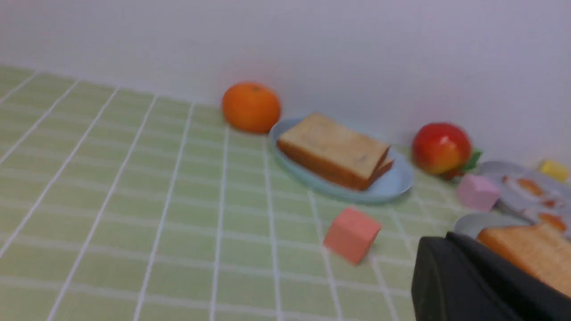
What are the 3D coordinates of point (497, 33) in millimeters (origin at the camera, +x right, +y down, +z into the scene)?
(283, -179, 548)

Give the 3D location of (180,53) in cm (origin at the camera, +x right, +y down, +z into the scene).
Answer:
(-14.0, -14.6, 52.6)

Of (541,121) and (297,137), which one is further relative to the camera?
(541,121)

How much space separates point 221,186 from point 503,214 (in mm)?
357

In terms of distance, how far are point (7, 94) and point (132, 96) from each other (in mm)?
131

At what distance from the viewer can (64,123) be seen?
42.4 cm

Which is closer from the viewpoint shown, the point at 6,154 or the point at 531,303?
the point at 531,303

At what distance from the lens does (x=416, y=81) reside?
1.900ft

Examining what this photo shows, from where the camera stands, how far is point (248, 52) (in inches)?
21.07

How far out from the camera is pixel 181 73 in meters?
0.541

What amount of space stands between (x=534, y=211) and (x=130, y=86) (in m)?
0.555

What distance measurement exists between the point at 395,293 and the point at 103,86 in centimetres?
42.5

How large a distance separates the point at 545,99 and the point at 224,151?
490 millimetres

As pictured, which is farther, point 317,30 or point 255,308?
point 317,30

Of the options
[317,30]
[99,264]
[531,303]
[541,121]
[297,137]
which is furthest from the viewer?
[541,121]

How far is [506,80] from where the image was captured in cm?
58.6

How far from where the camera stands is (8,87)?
1.492 ft

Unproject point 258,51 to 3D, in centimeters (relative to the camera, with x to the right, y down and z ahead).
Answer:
(-3.9, -15.2, 53.6)

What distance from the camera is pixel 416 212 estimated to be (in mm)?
461

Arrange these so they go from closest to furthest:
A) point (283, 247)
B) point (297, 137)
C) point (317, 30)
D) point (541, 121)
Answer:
point (283, 247) < point (297, 137) < point (317, 30) < point (541, 121)

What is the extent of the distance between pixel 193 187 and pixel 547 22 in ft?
1.689

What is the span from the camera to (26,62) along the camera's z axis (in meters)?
0.507

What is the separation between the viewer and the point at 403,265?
37.3cm
